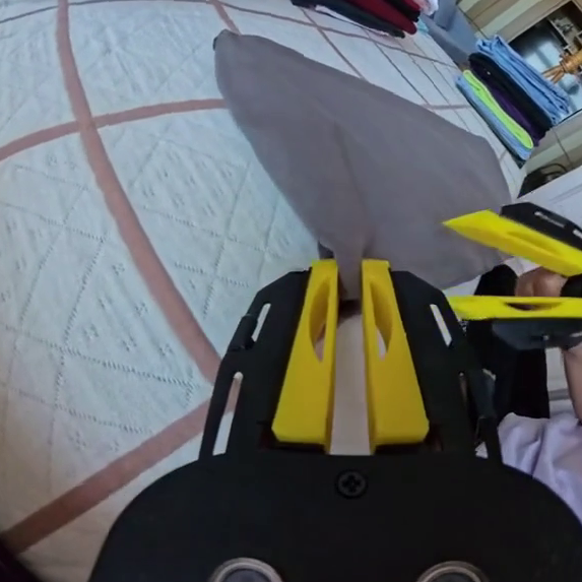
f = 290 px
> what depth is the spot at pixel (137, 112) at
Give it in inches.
Depth: 7 in.
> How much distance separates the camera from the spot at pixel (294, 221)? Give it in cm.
I'd estimate 20 cm.
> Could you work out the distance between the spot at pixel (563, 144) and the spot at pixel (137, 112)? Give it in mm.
Just about 4180 mm.
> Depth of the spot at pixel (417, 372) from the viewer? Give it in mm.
Approximately 73 mm.
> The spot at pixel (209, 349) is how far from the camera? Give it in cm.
About 15 cm.
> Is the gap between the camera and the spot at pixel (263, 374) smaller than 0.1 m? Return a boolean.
true
